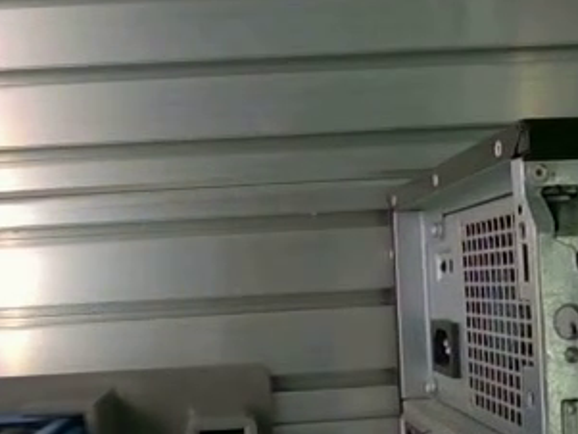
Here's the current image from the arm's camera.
Q: Could you estimate how far the surface at column 31, row 198 is from the camera?
A: about 370 mm
Q: Could you estimate how far the surface at column 121, row 425 is from the camera?
A: about 357 mm
Q: Could you estimate how far the surface at column 457, row 267 is from the camera?
A: about 326 mm
Q: Could you estimate how far the surface at column 27, row 304 is from the camera?
A: about 364 mm
Q: Could you estimate how far the surface at column 457, row 300 is from the camera?
A: about 326 mm
Q: Could you estimate how far the surface at column 260, row 289 is from the camera?
A: about 375 mm
